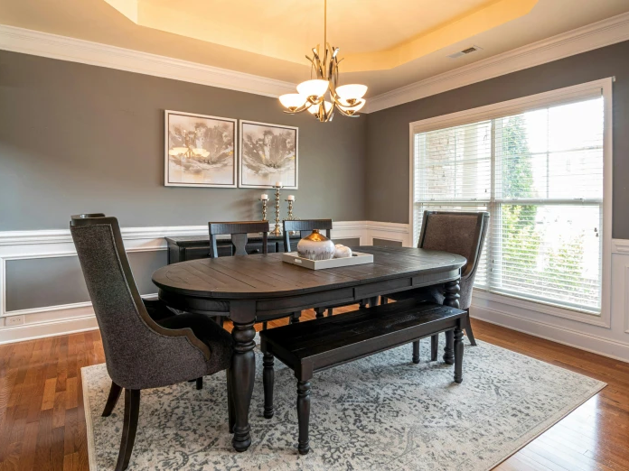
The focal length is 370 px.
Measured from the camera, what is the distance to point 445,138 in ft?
13.5

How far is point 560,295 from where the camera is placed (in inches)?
127

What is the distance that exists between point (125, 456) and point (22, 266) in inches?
90.0

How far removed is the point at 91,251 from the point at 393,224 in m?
3.80

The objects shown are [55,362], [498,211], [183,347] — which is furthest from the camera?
[498,211]

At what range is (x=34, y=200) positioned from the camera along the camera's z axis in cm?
297

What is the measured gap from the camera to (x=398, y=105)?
4548mm

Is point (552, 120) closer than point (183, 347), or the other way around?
point (183, 347)

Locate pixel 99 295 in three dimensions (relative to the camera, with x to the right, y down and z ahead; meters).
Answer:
(-0.83, 0.23, 1.40)

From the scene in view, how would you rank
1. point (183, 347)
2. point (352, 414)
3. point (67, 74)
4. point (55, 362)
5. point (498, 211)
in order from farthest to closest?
point (498, 211)
point (67, 74)
point (55, 362)
point (352, 414)
point (183, 347)

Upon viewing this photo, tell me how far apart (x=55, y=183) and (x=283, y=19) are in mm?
2390

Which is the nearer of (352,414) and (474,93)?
(352,414)

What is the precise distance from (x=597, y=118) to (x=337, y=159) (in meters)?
2.63

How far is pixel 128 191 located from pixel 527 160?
12.1 ft

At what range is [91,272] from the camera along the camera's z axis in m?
1.37

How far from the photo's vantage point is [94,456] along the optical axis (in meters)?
1.60

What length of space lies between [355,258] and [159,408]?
1403 millimetres

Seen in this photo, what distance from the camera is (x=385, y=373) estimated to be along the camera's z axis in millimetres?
2495

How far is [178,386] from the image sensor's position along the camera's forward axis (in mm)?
2258

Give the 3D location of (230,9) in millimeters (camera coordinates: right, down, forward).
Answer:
(-676, -1825, 2937)

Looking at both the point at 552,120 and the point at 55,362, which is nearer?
the point at 55,362

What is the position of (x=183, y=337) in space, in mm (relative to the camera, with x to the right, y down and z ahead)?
(-558, 433, 1546)

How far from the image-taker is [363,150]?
5.02 metres
